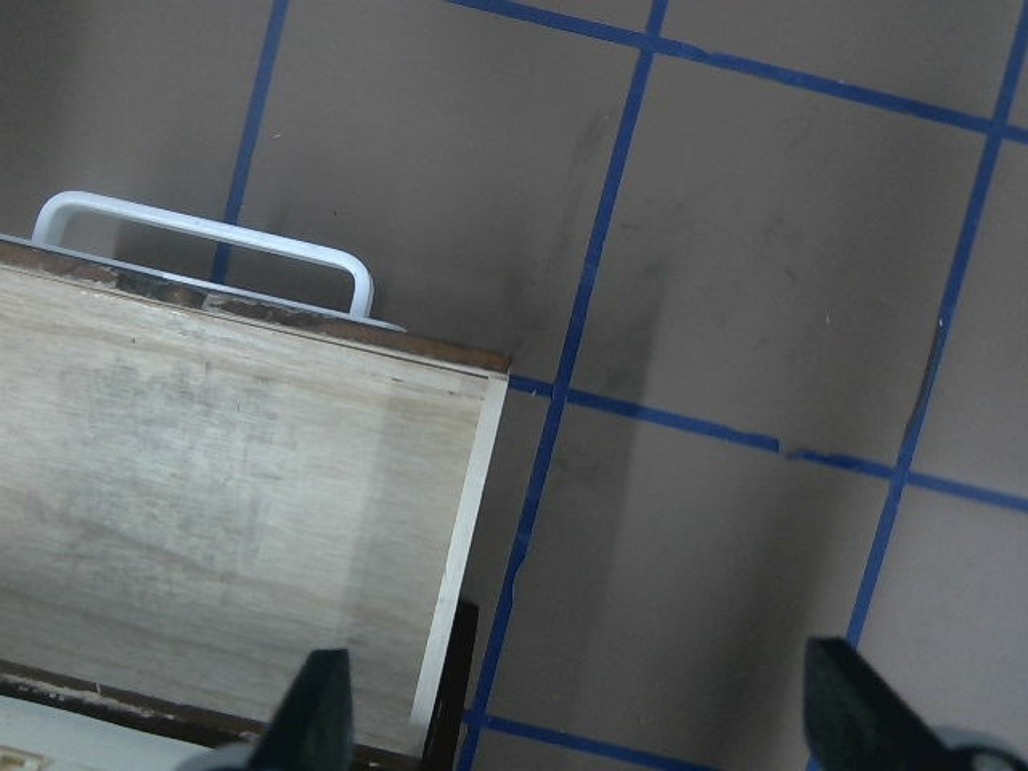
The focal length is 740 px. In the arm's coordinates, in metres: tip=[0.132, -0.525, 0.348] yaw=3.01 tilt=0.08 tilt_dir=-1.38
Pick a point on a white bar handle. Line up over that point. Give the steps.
White bar handle: at (66, 204)
Where the gripper would land: (550, 461)
Offset right in the image ~ -0.237 m
Offset up in the image ~ 0.148 m
Image right, in the arm's axes = (cos(yaw), sin(yaw)) = (cos(3.01), sin(3.01)) = (-0.991, 0.131)
Image up, in the arm's axes = (-sin(yaw), cos(yaw)) = (-0.131, -0.991)
Move = offset right * image right + offset up * image up = -0.237 * (-0.991, 0.131) + 0.148 * (-0.131, -0.991) = (0.215, -0.178) m
Goal = tip + move = (0.132, -0.525) + (0.215, -0.178) = (0.347, -0.703) m
Length of the move = sqrt(0.215**2 + (-0.178)**2) = 0.279 m
Already lined up (within 0.02 m)? 0.279 >= 0.02, so no
